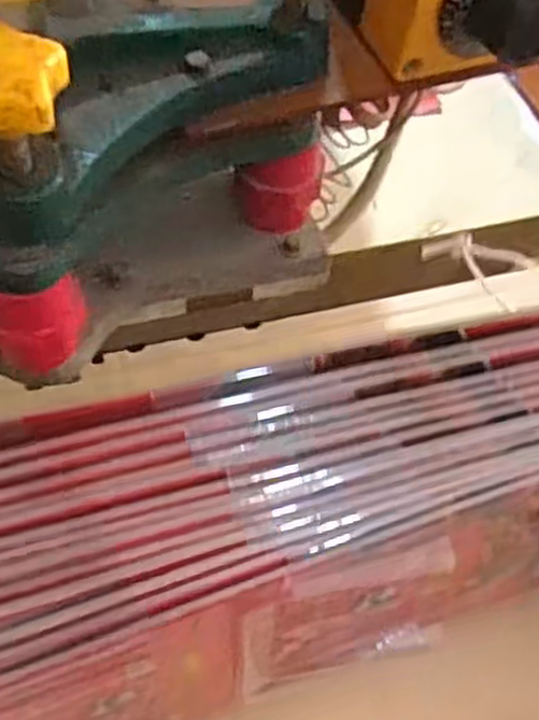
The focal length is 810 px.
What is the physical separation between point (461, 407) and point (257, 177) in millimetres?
125

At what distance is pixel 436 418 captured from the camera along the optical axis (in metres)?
0.304

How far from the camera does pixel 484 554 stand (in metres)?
0.326

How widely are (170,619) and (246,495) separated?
0.157 ft

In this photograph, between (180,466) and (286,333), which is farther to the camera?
(286,333)

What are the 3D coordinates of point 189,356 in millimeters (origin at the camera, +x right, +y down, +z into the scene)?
(-45, -1, 456)

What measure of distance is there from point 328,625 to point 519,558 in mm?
87

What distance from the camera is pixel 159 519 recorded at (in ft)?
0.898

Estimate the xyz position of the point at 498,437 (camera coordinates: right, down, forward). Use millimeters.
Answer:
(84, 29, 304)

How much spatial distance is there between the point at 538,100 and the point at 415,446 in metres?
0.417

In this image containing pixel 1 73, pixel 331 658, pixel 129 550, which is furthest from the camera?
pixel 331 658

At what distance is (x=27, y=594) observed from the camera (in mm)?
257

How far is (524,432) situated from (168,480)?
0.433 feet

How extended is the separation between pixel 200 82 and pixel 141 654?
19.9cm

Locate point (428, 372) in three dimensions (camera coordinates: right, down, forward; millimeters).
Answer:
(60, 5, 312)

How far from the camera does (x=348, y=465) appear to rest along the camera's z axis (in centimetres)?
28.9

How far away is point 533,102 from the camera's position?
2.026ft

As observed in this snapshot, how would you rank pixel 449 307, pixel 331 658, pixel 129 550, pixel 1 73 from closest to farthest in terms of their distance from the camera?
pixel 1 73 < pixel 129 550 < pixel 331 658 < pixel 449 307

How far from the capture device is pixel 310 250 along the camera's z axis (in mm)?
361

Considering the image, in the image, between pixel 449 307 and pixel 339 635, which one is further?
pixel 449 307

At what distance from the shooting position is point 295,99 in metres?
0.312

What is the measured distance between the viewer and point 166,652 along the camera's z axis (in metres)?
0.277
